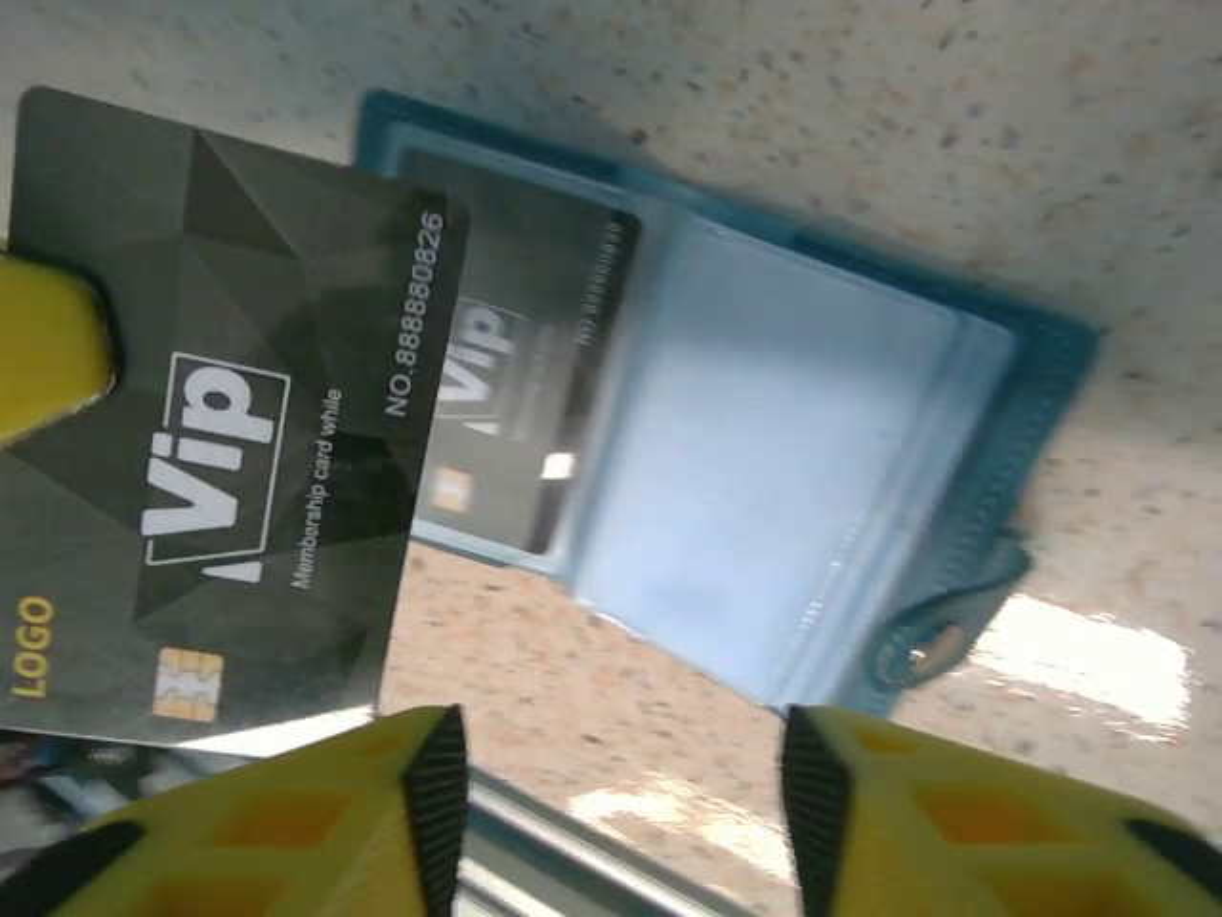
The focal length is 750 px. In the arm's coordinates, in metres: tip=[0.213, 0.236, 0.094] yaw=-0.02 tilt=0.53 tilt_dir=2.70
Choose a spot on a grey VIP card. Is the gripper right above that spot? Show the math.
Grey VIP card: at (205, 526)
Where the gripper would land: (794, 549)
Error right in the image: about -0.058 m
Error up in the image: about 0.024 m
Image right, in the arm's axes = (cos(yaw), sin(yaw)) = (cos(-0.02), sin(-0.02)) = (1.000, -0.020)
Image up, in the arm's axes = (-sin(yaw), cos(yaw)) = (0.020, 1.000)
Move = error right * image right + error up * image up = -0.058 * (1.000, -0.020) + 0.024 * (0.020, 1.000) = (-0.058, 0.025) m
Target = tip + move = (0.213, 0.236) + (-0.058, 0.025) = (0.155, 0.261) m
Distance to move = sqrt((-0.058)^2 + 0.025^2) = 0.063 m
Lined up (within 0.02 m)? 0.063 >= 0.02, so no
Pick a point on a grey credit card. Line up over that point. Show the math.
Grey credit card: at (548, 253)
Where the gripper would land: (794, 549)
Error right in the image: about -0.056 m
Error up in the image: about 0.061 m
Image right, in the arm's axes = (cos(yaw), sin(yaw)) = (cos(-0.02), sin(-0.02)) = (1.000, -0.020)
Image up, in the arm's axes = (-sin(yaw), cos(yaw)) = (0.020, 1.000)
Move = error right * image right + error up * image up = -0.056 * (1.000, -0.020) + 0.061 * (0.020, 1.000) = (-0.055, 0.062) m
Target = tip + move = (0.213, 0.236) + (-0.055, 0.062) = (0.158, 0.298) m
Distance to move = sqrt((-0.055)^2 + 0.062^2) = 0.083 m
Lined up to begin with (within 0.02 m)? 0.083 >= 0.02, so no
